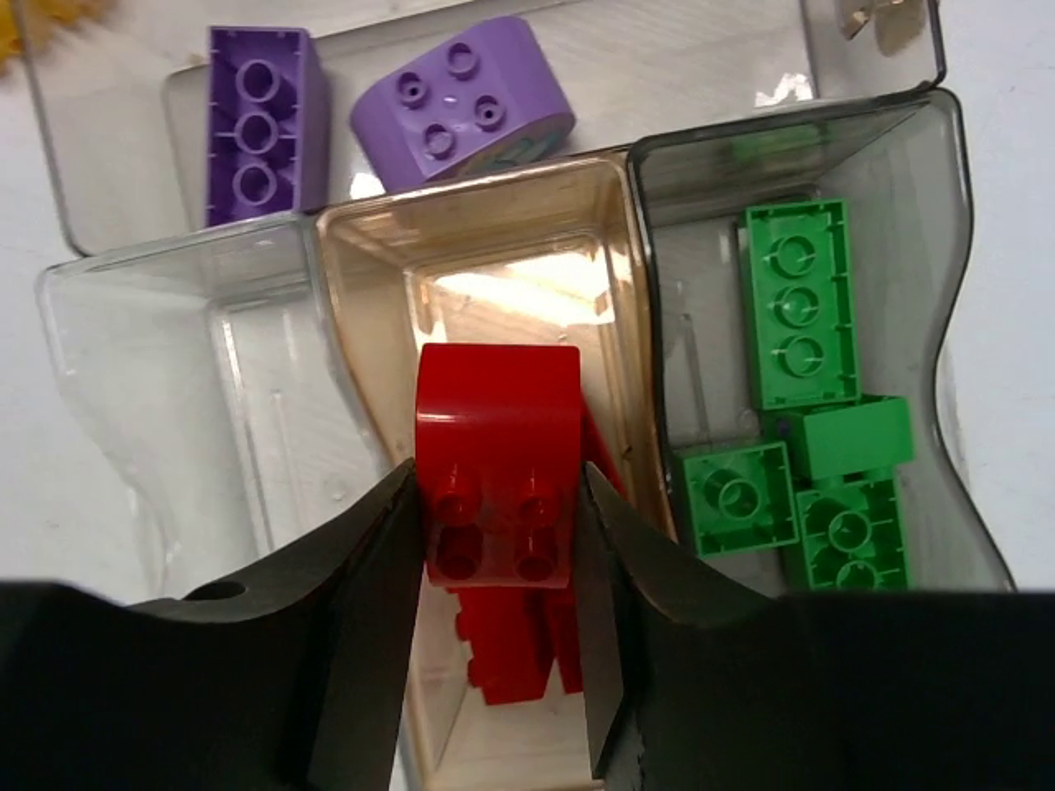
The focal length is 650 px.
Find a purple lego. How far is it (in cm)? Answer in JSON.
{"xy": [478, 106], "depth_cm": 17.9}
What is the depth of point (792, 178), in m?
0.21
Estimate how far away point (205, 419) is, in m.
0.24
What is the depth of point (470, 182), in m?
0.16
